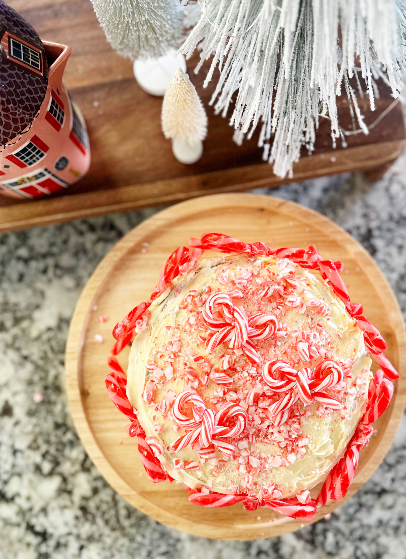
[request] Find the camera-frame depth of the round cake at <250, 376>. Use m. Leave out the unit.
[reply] 0.486
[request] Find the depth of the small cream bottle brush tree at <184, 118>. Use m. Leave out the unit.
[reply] 0.516
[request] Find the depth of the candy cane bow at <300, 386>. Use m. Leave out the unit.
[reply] 0.467
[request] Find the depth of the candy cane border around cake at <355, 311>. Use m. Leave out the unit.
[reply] 0.507
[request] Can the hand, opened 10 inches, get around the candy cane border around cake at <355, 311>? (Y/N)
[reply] Y
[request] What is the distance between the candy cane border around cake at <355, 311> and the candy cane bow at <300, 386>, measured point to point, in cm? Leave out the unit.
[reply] 8.2
